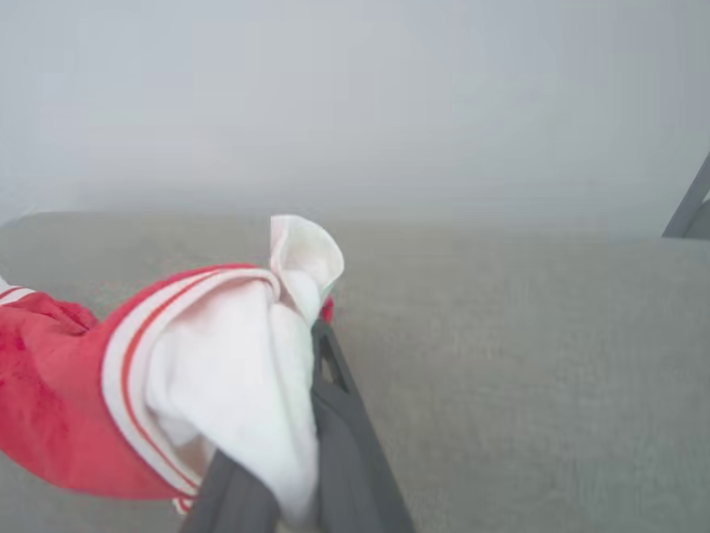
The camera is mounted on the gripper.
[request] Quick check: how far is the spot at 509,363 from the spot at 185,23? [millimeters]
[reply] It comes to 498 mm.
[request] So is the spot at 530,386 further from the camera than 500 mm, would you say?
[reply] no
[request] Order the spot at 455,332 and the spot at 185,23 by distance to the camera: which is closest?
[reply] That's the spot at 455,332.
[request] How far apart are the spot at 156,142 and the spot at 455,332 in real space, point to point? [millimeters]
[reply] roughly 540 mm
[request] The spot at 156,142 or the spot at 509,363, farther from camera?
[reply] That would be the spot at 156,142.
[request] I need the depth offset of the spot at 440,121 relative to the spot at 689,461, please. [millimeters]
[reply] Roughly 257 mm farther from the camera.
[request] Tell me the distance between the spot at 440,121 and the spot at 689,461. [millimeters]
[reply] That's roughly 402 mm.
